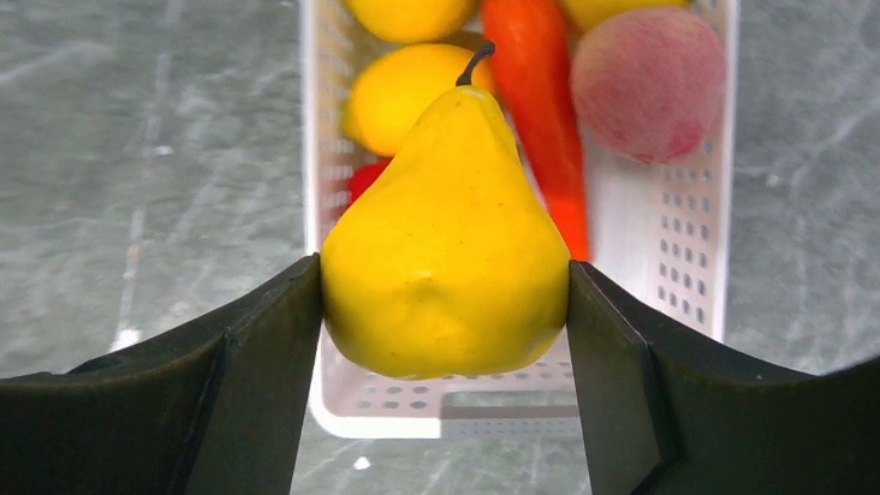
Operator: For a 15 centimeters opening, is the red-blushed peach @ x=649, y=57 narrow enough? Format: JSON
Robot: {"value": true}
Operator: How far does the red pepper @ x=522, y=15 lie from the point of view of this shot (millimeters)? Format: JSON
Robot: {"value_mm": 261}
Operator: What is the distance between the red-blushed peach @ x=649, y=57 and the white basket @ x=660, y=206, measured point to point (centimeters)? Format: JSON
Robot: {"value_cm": 12.1}
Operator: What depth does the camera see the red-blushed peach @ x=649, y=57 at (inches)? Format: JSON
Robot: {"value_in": 9.0}
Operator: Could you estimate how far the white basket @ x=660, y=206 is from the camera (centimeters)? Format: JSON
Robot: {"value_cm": 32.4}
